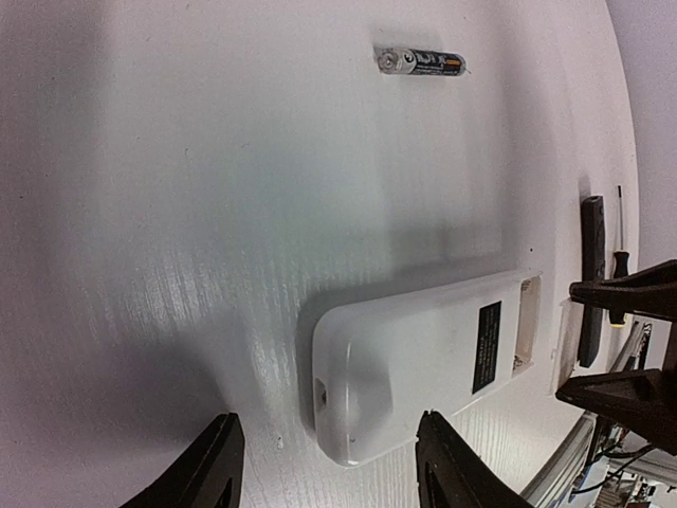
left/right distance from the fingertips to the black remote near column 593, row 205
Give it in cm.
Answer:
right by 20.8 cm
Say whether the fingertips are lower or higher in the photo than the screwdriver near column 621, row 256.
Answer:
lower
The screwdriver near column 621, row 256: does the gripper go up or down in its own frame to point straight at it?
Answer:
down
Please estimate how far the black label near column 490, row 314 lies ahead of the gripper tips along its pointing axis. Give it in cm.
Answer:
about 4.5 cm
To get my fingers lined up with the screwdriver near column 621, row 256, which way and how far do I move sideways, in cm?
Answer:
right by 32.1 cm
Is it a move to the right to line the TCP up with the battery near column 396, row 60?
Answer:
yep
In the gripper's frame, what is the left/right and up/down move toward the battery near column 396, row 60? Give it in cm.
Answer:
right by 2.3 cm, up by 9.8 cm
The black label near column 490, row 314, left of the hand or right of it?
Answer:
right
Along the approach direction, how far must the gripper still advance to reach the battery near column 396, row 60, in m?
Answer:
about 0.066 m
